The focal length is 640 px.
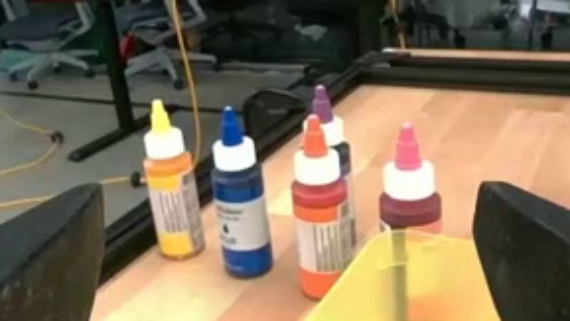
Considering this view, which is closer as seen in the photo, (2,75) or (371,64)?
(371,64)

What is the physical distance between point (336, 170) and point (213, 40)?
447.6 cm

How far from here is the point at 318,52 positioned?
4.26 meters

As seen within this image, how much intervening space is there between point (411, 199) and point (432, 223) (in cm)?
2.1

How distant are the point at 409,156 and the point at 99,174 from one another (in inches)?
109.52

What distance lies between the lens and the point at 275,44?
455.9 centimetres

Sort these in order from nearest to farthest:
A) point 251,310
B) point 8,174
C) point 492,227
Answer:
point 492,227, point 251,310, point 8,174

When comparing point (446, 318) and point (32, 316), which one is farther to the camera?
point (446, 318)

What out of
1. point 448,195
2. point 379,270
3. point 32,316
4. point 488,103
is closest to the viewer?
point 32,316

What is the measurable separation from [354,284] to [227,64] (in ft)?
14.47

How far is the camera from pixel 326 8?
223.8 centimetres

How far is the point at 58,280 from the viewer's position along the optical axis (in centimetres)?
8.1

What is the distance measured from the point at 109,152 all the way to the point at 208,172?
277.8cm

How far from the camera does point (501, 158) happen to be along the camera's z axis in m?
0.61

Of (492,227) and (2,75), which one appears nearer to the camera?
(492,227)

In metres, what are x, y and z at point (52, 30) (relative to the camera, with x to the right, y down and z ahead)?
(-1.932, -1.075, 5.096)

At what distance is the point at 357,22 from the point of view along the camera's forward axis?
97.29 inches

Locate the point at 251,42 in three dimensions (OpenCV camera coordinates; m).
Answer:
(-0.252, -0.872, 4.643)

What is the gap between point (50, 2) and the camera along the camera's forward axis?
303.1cm

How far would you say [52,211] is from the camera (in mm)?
89

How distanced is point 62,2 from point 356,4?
5.218ft

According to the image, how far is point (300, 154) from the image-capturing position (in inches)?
16.17

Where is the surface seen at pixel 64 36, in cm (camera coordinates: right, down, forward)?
(-180.7, -101.2, 503.5)
